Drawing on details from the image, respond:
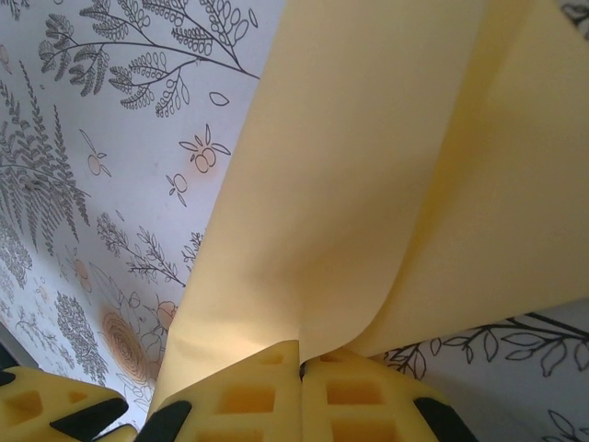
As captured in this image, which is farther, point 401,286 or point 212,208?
point 212,208

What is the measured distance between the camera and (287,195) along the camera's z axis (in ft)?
0.268

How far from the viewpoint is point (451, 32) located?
0.055 meters

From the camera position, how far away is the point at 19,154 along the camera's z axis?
0.585 feet

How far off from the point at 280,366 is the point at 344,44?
0.064m

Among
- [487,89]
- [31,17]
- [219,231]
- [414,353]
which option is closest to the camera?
[487,89]

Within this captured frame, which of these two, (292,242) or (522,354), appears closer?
(522,354)

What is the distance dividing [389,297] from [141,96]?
3.48 inches

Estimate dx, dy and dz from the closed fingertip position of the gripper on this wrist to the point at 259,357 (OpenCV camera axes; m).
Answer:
(-0.010, -0.005, -0.014)

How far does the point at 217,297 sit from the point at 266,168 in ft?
0.148

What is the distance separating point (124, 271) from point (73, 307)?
0.083 m

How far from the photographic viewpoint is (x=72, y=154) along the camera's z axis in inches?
5.62

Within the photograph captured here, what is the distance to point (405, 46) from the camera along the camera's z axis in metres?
0.059

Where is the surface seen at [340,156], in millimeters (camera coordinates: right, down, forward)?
(9, -13, 71)

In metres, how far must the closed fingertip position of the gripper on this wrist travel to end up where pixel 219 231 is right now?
0.040

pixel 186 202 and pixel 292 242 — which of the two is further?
pixel 186 202

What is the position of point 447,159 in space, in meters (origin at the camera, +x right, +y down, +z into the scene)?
(0.025, -0.010, 0.061)

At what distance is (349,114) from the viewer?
0.068m

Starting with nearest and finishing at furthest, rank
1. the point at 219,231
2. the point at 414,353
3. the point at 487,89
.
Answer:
the point at 487,89 < the point at 414,353 < the point at 219,231

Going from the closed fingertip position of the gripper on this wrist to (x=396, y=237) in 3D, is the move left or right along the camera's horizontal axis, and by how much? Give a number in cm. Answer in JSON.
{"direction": "right", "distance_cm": 1.8}

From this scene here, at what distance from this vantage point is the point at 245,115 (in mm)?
83

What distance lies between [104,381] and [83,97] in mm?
165

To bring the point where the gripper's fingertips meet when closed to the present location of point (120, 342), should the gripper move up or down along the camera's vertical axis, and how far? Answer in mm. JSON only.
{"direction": "down", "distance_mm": 23}

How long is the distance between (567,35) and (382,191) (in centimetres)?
3.5

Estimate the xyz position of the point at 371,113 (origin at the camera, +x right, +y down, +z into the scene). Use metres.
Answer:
(0.014, -0.020, 0.066)

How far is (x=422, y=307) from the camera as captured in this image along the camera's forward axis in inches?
2.77

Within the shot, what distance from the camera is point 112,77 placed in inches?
4.33
